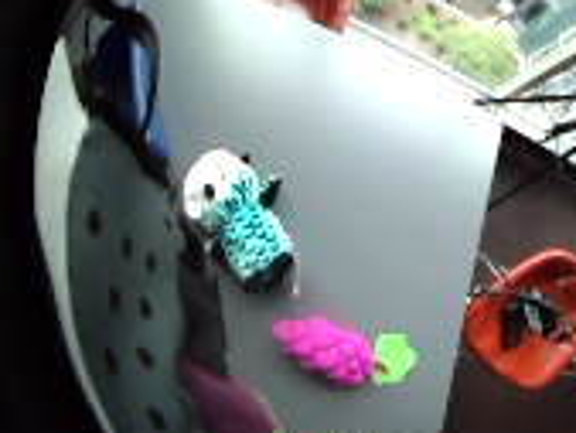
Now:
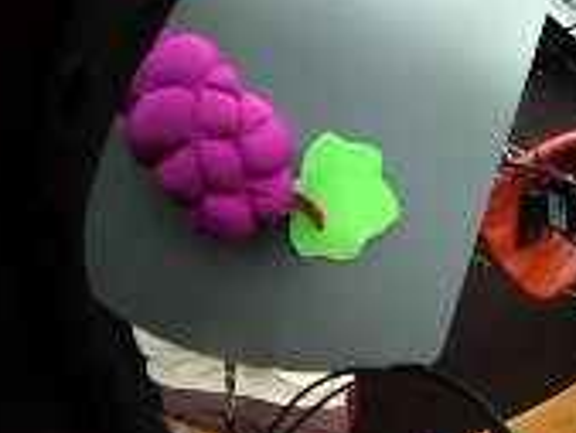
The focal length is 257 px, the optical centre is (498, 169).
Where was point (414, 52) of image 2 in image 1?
[415, 293]
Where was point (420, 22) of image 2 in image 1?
[416, 277]
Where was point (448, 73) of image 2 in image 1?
[432, 296]
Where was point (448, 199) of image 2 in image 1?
[439, 350]
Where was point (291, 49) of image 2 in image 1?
[364, 304]
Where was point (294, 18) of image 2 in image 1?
[362, 291]
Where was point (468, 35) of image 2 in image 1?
[439, 275]
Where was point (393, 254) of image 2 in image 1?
[417, 376]
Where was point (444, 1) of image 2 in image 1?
[425, 263]
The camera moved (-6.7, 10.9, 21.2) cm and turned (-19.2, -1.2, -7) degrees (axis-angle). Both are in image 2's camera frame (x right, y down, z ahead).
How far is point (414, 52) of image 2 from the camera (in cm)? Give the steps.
In image 1: (415, 293)
Lens distortion: too large to triangulate
Depth by eye: about 14.2 cm
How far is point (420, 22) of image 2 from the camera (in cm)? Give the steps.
In image 1: (416, 277)
Lens distortion: too large to triangulate
Depth by eye: about 14.1 cm
